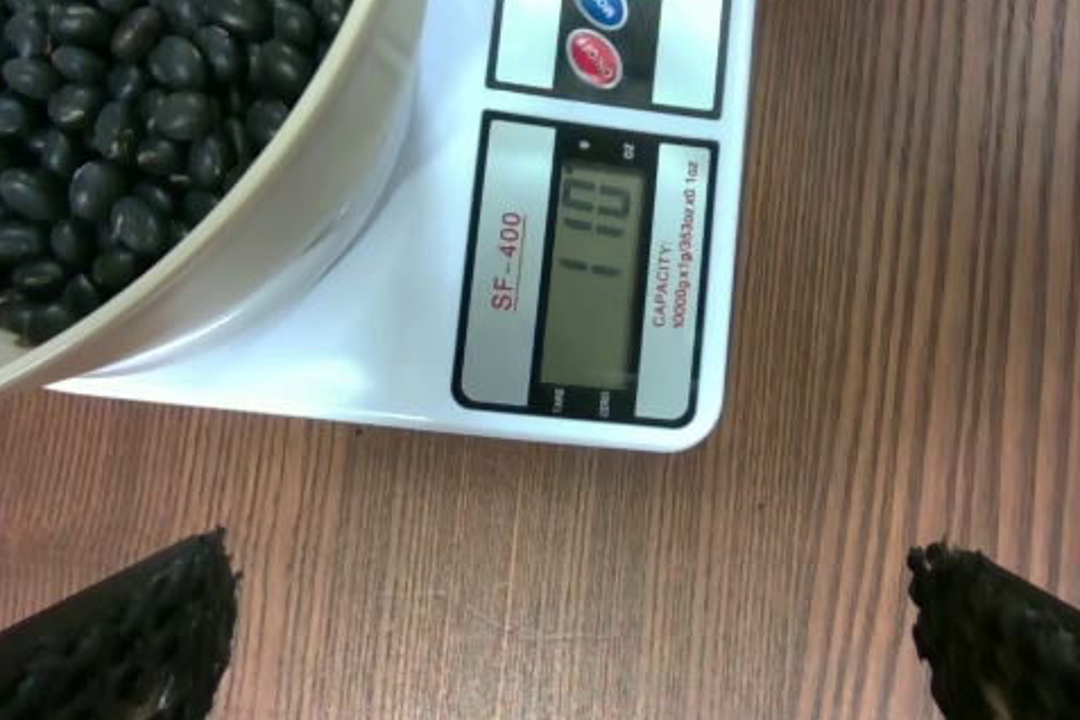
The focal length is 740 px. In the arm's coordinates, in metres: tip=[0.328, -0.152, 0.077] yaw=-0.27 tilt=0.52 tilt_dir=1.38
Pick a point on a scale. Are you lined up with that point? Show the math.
Scale: at (517, 311)
Where the gripper would land: (605, 480)
Gap right in the image ≈ -0.020 m
Gap up in the image ≈ 0.040 m
Image right, in the arm's axes = (cos(yaw), sin(yaw)) = (cos(-0.27), sin(-0.27)) = (0.964, -0.267)
Image up, in the arm's axes = (-sin(yaw), cos(yaw)) = (0.267, 0.964)
Move = gap right · image right + gap up · image up = -0.020 · (0.964, -0.267) + 0.040 · (0.267, 0.964) = (-0.009, 0.044) m
New position = tip + move = (0.328, -0.152) + (-0.009, 0.044) = (0.319, -0.108) m
Distance to move = √((-0.009)² + 0.044²) = 0.045 m
Lined up (within 0.02 m)? 0.045 ≥ 0.02, so no
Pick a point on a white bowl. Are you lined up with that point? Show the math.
White bowl: at (311, 186)
Where the gripper would land: (605, 480)
Gap right in the image ≈ -0.039 m
Gap up in the image ≈ 0.051 m
Image right, in the arm's axes = (cos(yaw), sin(yaw)) = (cos(-0.27), sin(-0.27)) = (0.964, -0.267)
Image up, in the arm's axes = (-sin(yaw), cos(yaw)) = (0.267, 0.964)
Move = gap right · image right + gap up · image up = -0.039 · (0.964, -0.267) + 0.051 · (0.267, 0.964) = (-0.024, 0.060) m
New position = tip + move = (0.328, -0.152) + (-0.024, 0.060) = (0.304, -0.092) m
Distance to move = √((-0.024)² + 0.060²) = 0.065 m
Lined up (within 0.02 m)? 0.065 ≥ 0.02, so no
